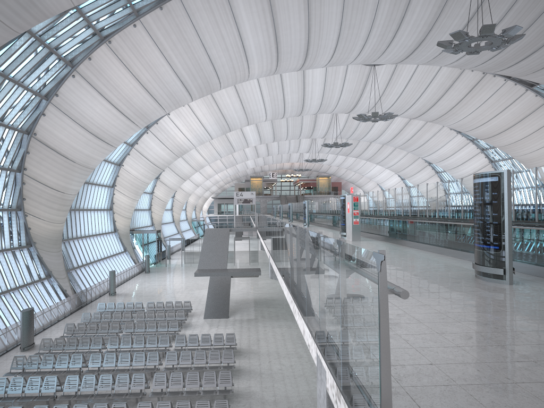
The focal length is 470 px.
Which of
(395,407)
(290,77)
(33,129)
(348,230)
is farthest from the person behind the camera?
(290,77)

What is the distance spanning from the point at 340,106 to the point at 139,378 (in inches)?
1542

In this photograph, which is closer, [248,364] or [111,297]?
[248,364]

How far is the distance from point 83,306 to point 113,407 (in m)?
19.7

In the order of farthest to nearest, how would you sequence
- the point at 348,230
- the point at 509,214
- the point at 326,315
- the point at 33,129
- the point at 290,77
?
the point at 290,77
the point at 33,129
the point at 348,230
the point at 509,214
the point at 326,315

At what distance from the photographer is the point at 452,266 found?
33.1 ft

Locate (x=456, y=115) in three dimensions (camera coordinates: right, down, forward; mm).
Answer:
(19280, -9264, 49344)

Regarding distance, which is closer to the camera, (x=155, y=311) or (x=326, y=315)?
(x=326, y=315)

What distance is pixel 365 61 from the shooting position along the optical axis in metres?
34.6

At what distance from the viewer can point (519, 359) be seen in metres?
3.92

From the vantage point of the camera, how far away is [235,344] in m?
20.3

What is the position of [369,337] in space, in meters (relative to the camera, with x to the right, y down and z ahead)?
(0.52, 0.71, 2.50)

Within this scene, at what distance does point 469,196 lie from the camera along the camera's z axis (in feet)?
47.8

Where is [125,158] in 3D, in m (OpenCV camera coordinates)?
(-13.86, -4.30, 44.61)

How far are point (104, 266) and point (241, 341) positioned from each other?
2224 cm

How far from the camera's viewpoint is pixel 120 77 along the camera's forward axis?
87.6 ft

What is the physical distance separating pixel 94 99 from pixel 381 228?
18.0 metres

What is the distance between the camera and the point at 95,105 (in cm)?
2735

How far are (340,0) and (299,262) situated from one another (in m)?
24.0

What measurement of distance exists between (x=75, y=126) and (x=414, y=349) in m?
27.2

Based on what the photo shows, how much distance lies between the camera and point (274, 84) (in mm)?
43854

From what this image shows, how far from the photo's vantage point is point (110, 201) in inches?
1811

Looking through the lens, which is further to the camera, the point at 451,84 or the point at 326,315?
the point at 451,84
